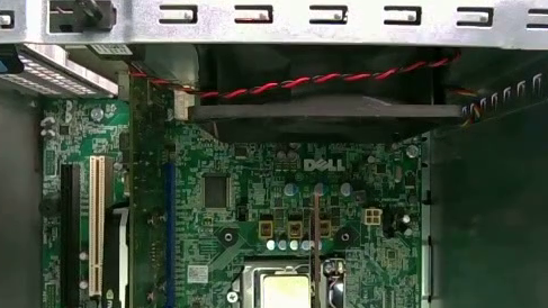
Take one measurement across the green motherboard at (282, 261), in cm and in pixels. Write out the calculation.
True span ≈ 24.3 cm
Edge pixels: (43, 261), (420, 261)
Span in the image = 420 - 43 = 377 px
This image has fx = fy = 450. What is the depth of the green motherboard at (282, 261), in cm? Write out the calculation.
Distance = focal length * true span / span in the image = 450 * 24.3 / 377 = 29.0 cm
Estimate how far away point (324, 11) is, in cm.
13.1
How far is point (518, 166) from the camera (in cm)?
18.6
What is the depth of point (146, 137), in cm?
23.6
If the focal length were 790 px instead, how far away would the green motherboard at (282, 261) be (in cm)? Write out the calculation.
Distance = focal length * true span / span in the image = 790 * 24.3 / 377 = 50.9 cm
